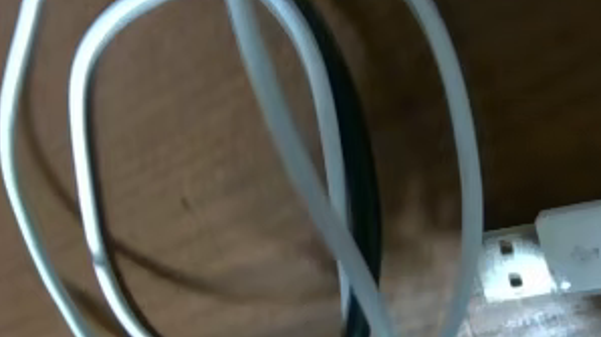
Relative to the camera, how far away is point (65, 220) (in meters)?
0.157

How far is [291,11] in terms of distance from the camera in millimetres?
115

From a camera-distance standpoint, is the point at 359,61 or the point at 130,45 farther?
the point at 130,45

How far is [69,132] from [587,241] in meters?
0.110

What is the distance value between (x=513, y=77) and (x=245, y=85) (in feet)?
0.165

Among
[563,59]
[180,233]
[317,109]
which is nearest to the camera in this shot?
[563,59]

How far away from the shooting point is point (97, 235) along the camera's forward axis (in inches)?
5.99

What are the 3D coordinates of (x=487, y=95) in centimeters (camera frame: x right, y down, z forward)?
(3.1, -1.2, 10.7)

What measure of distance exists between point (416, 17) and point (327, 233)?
0.040 metres

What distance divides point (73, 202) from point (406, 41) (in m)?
0.087

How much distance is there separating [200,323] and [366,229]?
0.050 meters

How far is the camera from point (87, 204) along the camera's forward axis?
151 millimetres

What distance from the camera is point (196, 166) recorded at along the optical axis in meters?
0.136

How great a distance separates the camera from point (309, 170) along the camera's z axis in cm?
11.9

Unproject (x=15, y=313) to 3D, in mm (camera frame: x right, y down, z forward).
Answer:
(-73, 38, 173)

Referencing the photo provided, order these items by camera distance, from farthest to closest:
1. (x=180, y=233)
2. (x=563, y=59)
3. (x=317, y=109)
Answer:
(x=180, y=233) > (x=317, y=109) > (x=563, y=59)

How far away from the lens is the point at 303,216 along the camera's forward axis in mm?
127

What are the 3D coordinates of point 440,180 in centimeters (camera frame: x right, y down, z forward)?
(2.5, 0.2, 11.3)

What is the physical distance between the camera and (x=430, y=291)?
11.8cm

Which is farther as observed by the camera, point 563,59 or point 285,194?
point 285,194

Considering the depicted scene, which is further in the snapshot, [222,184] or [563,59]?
[222,184]

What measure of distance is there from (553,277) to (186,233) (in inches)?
2.98

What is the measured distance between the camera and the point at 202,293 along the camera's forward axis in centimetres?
14.3
